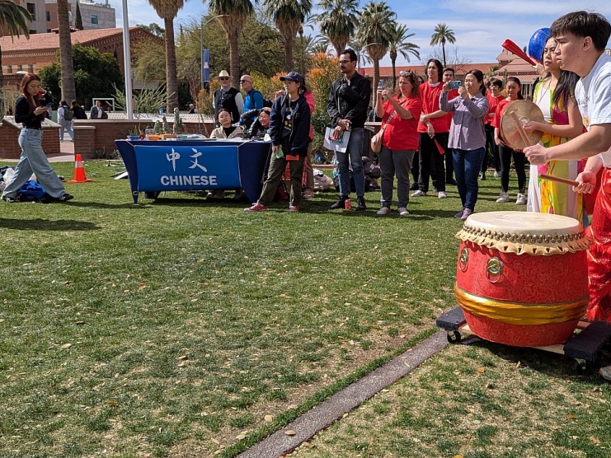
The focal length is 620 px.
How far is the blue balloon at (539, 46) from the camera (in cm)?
523.8
